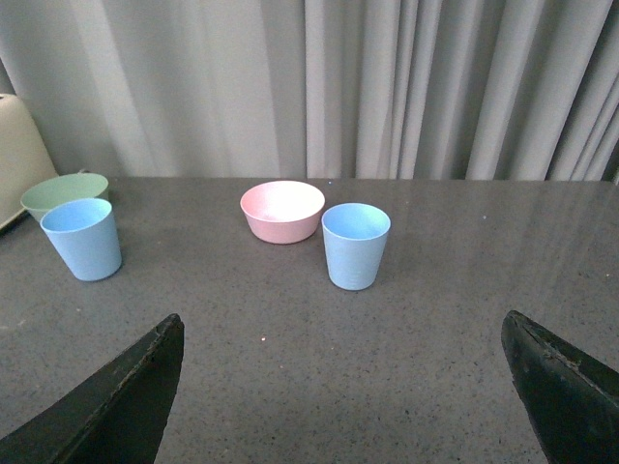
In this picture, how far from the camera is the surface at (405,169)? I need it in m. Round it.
roughly 0.70 m
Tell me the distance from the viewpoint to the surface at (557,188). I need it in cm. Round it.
roughly 69 cm
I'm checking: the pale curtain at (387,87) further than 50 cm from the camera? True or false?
true
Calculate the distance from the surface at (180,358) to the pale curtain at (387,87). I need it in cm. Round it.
roughly 59 cm
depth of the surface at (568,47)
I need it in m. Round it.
roughly 0.57 m
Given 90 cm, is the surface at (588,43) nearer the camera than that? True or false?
true
